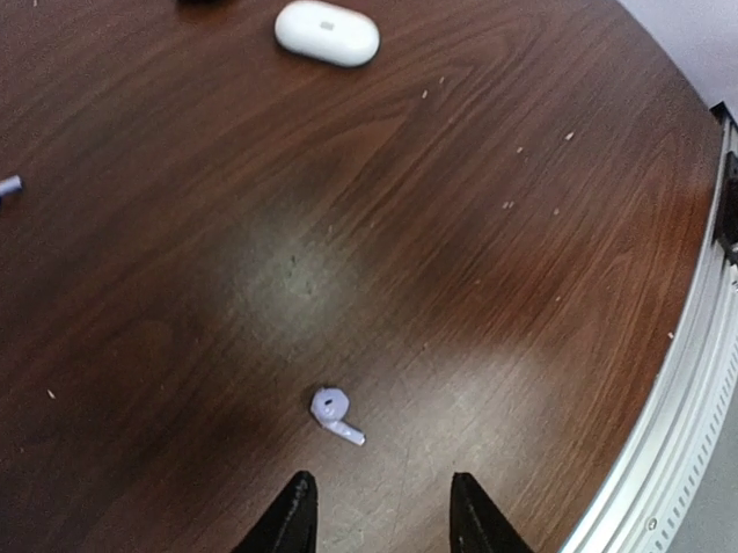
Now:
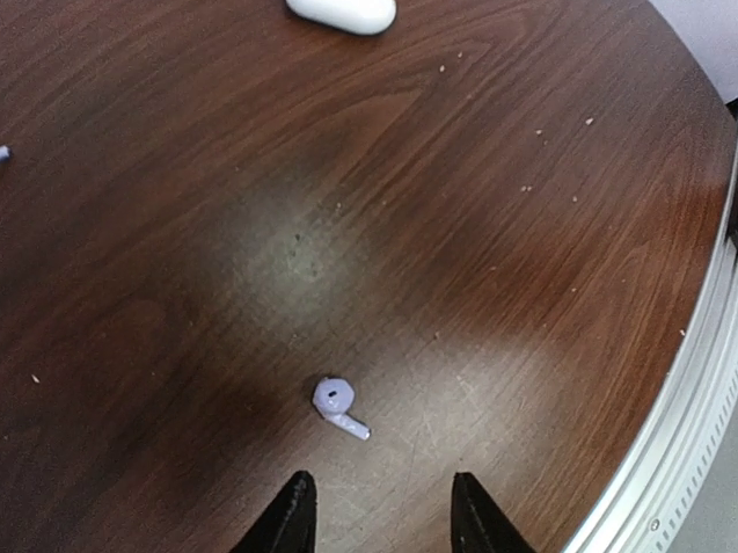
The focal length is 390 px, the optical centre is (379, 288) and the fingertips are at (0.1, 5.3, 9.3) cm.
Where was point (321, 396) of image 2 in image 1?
[318, 405]
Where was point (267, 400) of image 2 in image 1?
[268, 410]
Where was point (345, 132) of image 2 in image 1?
[335, 160]
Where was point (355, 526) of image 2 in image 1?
[354, 529]
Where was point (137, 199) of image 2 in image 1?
[143, 226]
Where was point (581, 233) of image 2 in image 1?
[563, 244]
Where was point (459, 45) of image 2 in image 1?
[440, 71]
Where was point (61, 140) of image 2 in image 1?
[71, 171]
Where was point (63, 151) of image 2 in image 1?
[72, 181]
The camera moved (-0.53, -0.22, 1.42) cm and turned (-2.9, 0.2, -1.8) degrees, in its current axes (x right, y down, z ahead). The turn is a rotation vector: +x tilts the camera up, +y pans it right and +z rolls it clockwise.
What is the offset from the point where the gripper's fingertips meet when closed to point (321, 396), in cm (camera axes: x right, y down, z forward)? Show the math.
In image 1: (318, 405)
Lens distortion: too large to triangulate
Estimated depth ≈ 15.8 cm
Right of the camera = (x − centre x) × depth / focal length = (321 − 379) × 15.8 / 390 = -2.3 cm
Down from the camera = (y − centre y) × depth / focal length = (396 − 288) × 15.8 / 390 = 4.4 cm
Offset = (right, down, depth) − fingertips = (-2.3, 4.4, 15.8) − (0.1, 5.3, 9.3) = (-2.4, -0.9, 6.5) cm
Between the fingers? no
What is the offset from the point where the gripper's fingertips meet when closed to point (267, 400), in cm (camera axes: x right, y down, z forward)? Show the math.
In image 1: (268, 410)
Lens distortion: too large to triangulate
Estimated depth ≈ 16.2 cm
Right of the camera ≈ -5.0 cm
Down from the camera ≈ 4.9 cm
Offset = (right, down, depth) − fingertips = (-5.0, 4.9, 16.2) − (0.1, 5.3, 9.3) = (-5.1, -0.4, 6.9) cm
Between the fingers? no
